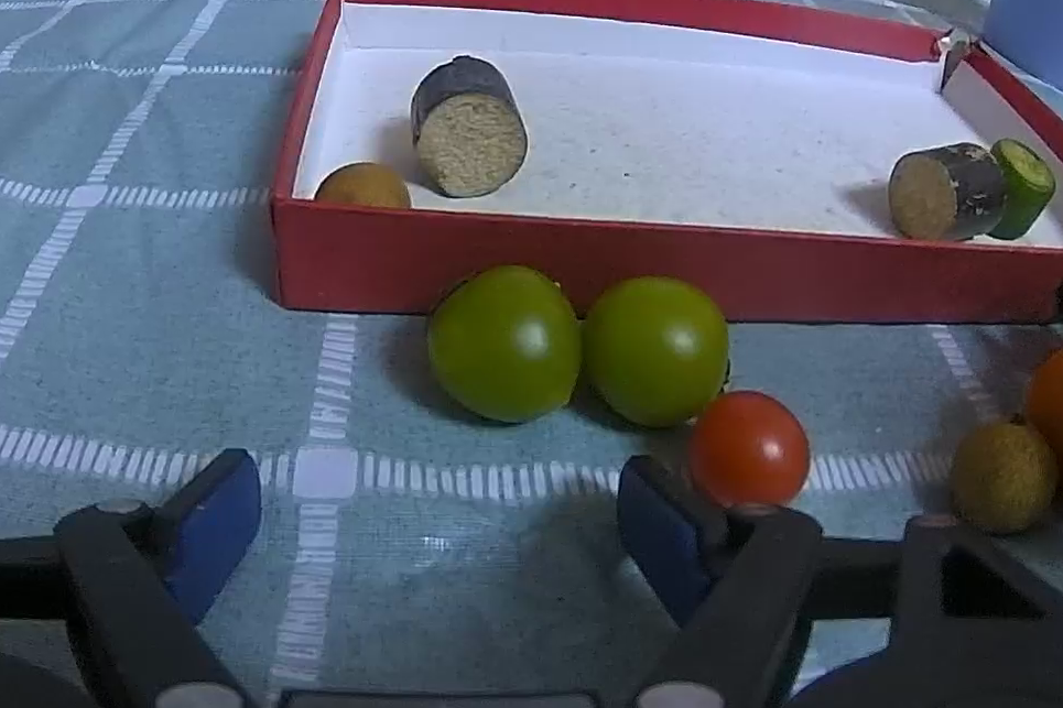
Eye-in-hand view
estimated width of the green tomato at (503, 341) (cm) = 3.3
